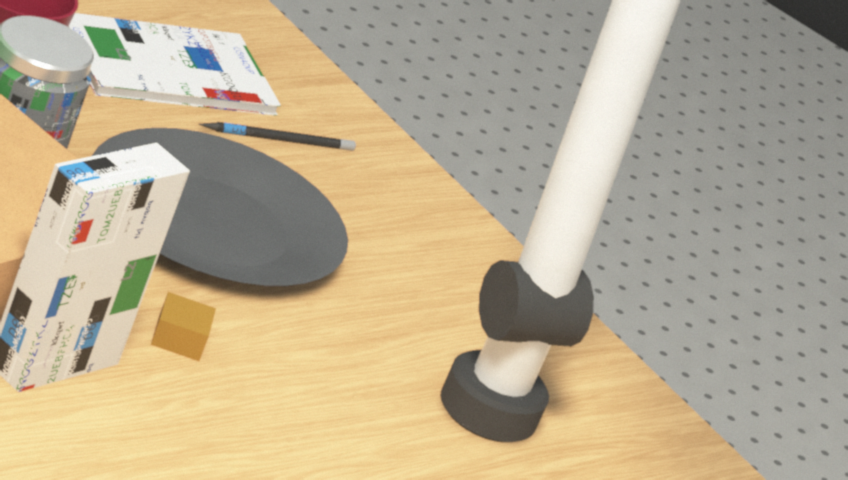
1. In this picture, how far from the camera is the box at (88, 264)?
1. 4.10 m 2. 2.17 m 3. 14.65 m 4. 7.75 m
2
2. How far does the camera sit from the book at (174, 65)?
1. 10.14 m 2. 5.20 m 3. 19.76 m 4. 2.67 m
4
3. In this image, is the pen at (281, 135) over 6 m away from the camera?
1. Yes 2. No
2
4. What distance separates the jar at (45, 72) from the camera?
1. 1.59 m 2. 2.36 m
2
5. The spot at (232, 74) or the spot at (165, 300), farther from camera?
1. the spot at (165, 300) 2. the spot at (232, 74)
2
